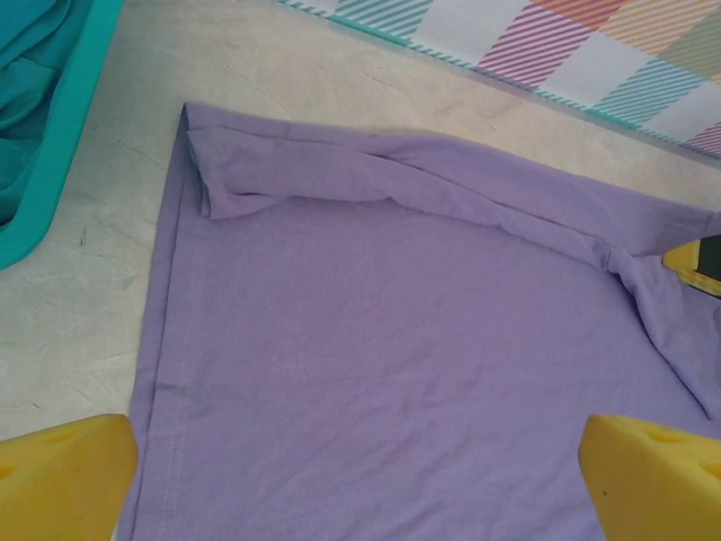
Estimate depth: the purple cloth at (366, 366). Reply in plain English.
=> Depth: 34.0 centimeters.
Find the left/right offset of the purple cloth relative to the tips of the gripper. Reply in plain English.
=> Something like 0.9 centimeters to the right.
